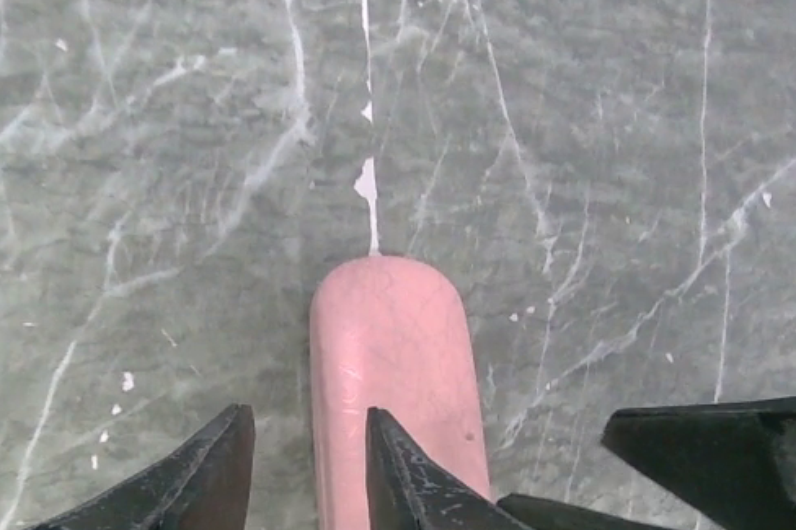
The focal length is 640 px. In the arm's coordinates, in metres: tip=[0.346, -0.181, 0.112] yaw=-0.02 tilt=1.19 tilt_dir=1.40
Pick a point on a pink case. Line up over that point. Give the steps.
Pink case: pixel (389, 318)
Going straight down, the gripper lands at: (247, 470)
Offset right in the image ≈ 0.044 m
Offset up in the image ≈ 0.055 m
Image right, in the arm's axes = (cos(yaw), sin(yaw)) = (cos(-0.02), sin(-0.02)) = (1.000, -0.020)
Image up, in the arm's axes = (-sin(yaw), cos(yaw)) = (0.020, 1.000)
Move = offset right × image right + offset up × image up = 0.044 × (1.000, -0.020) + 0.055 × (0.020, 1.000) = (0.045, 0.054) m
New position = tip + move = (0.346, -0.181) + (0.045, 0.054) = (0.391, -0.127) m
Length of the move = √(0.045² + 0.054²) = 0.070 m
Lined up to begin with (within 0.02 m)? 0.070 ≥ 0.02, so no
